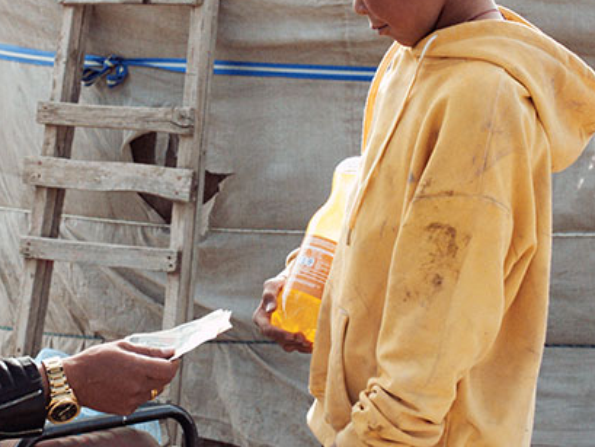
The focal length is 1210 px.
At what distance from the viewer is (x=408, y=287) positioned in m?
1.77

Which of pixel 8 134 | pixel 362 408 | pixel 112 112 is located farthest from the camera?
pixel 8 134

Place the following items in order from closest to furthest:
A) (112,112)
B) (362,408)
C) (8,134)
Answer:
(362,408)
(112,112)
(8,134)

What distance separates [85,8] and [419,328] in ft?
8.44

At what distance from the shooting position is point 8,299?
4.63 metres

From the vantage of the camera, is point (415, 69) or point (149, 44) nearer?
point (415, 69)

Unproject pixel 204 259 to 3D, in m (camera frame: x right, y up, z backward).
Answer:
(-0.33, -0.13, -4.24)

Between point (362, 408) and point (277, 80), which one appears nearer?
point (362, 408)

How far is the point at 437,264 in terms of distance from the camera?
176 cm

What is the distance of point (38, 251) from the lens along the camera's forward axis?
392 cm

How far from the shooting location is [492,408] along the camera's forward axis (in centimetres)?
189

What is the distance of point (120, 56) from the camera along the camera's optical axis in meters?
4.20

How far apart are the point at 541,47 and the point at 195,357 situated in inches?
103

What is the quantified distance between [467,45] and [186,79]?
6.70 feet

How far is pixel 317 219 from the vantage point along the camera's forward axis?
97.5 inches

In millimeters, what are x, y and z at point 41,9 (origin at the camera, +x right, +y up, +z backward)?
(-924, 774, -4282)

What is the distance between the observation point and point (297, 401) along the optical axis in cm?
421

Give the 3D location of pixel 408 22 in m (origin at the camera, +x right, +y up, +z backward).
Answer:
(0.17, 0.31, -1.90)

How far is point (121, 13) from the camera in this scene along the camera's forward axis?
4.11m

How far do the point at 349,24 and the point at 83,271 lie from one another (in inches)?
53.5

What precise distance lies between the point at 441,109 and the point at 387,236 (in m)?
0.22

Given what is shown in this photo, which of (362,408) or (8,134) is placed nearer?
(362,408)

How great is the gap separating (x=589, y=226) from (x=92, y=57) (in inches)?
70.1
